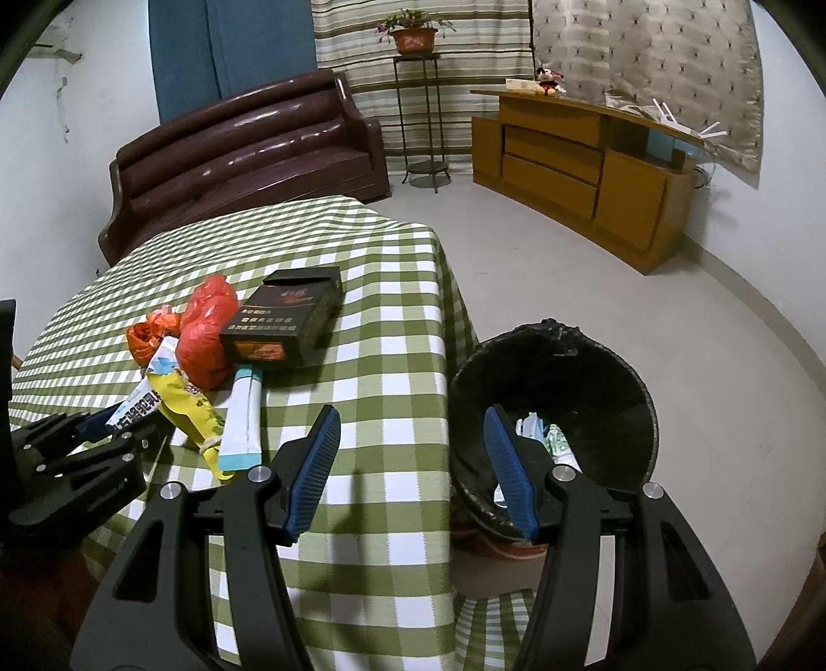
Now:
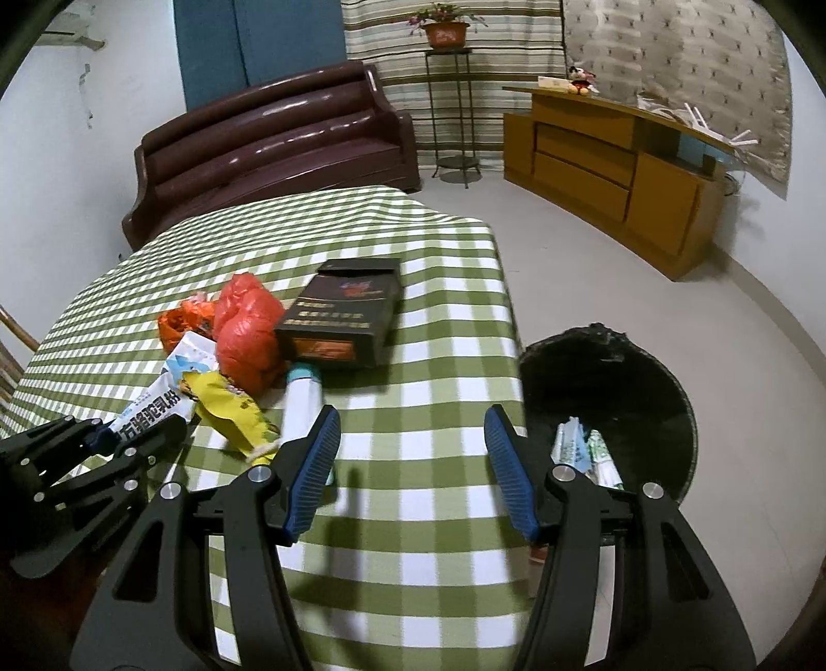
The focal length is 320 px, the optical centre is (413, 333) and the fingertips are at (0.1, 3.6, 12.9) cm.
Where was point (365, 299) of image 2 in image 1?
[298, 304]
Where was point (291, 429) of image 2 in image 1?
[233, 424]
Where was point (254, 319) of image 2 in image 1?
[209, 326]
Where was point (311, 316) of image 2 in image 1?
[250, 322]
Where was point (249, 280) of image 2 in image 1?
[208, 290]
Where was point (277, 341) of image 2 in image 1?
[222, 345]
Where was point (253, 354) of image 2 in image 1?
[204, 357]
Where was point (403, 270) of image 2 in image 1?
[344, 277]
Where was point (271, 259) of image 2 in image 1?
[230, 272]
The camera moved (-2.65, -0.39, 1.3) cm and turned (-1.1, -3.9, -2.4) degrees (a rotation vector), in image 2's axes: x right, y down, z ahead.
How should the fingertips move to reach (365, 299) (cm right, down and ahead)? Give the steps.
Match in image 1: (298, 304)
Lens distortion: too large to triangulate
Depth by eye: about 16.6 cm
Right of the camera = (x - centre x) * depth / focal length = (365 - 413) * 16.6 / 320 = -2.5 cm
Down from the camera = (y - centre y) * depth / focal length = (299 - 333) * 16.6 / 320 = -1.8 cm
Offset = (right, down, depth) - fingertips = (-2.5, -1.8, 16.6) - (0.1, 3.6, 12.9) = (-2.6, -5.4, 3.7) cm
Between the fingers? no
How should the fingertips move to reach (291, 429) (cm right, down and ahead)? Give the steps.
Match in image 1: (233, 424)
Lens distortion: too large to triangulate
Depth by eye: about 12.7 cm
Right of the camera: about -5.3 cm
Down from the camera: about 4.2 cm
Offset = (right, down, depth) - fingertips = (-5.3, 4.2, 12.7) - (0.1, 3.6, 12.9) = (-5.4, 0.6, -0.2) cm
Between the fingers? no
